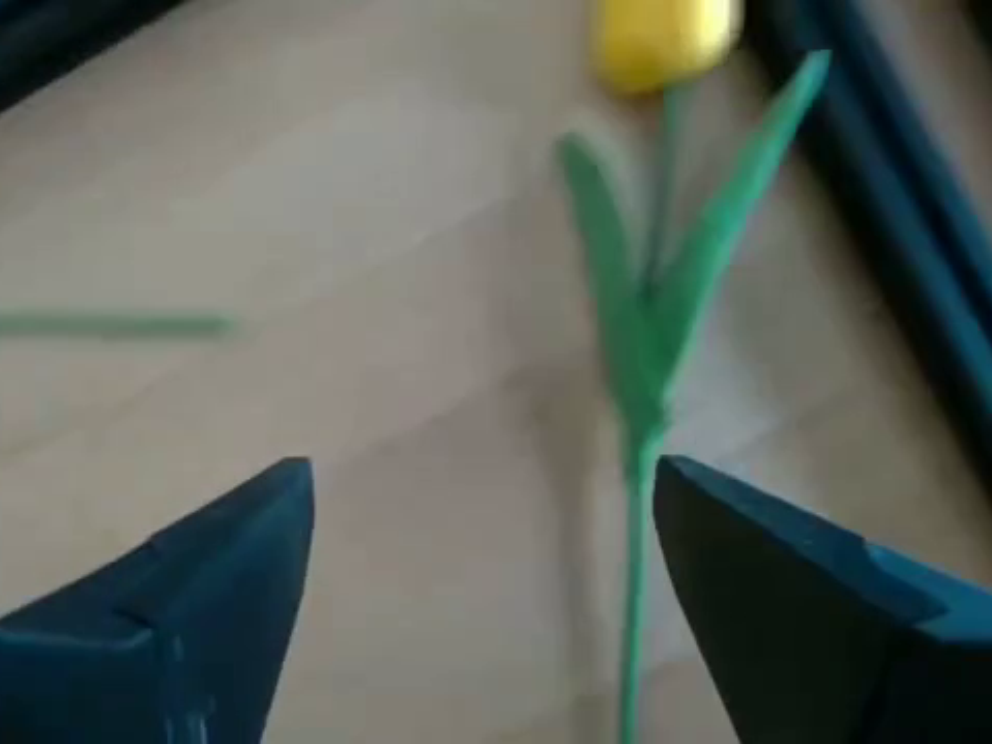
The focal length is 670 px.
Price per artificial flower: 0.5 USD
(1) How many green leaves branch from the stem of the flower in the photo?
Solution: There are two green leaves.
(2) What's the left-right and up-down distance between where the gripper is pointing and the yellow tulip at [662, 38]?
Solution: right 2 inches, up 3 inches
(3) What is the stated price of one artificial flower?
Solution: 0.5 USD
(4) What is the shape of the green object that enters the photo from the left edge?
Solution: Long, thin and straight
(5) Along the gripper's axis, how far is the yellow tulip at [662, 38] ahead of the jaws?
Solution: 4 inches
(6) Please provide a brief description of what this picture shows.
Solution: The picture shows an artificial yellow flower with a green stem and leaves lying on a pale surface, with dark gripper fingers in the lower corners and part of another green, stem-like object at the left.
